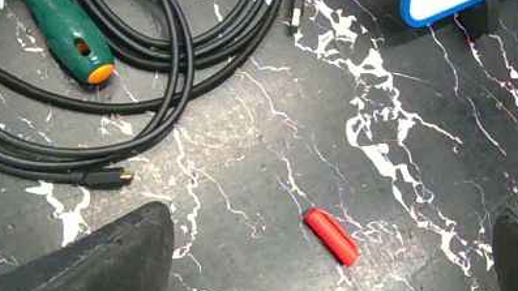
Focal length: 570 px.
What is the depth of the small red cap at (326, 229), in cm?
36.4
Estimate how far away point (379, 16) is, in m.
0.42
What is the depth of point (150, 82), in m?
0.35
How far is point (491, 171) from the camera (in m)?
0.42
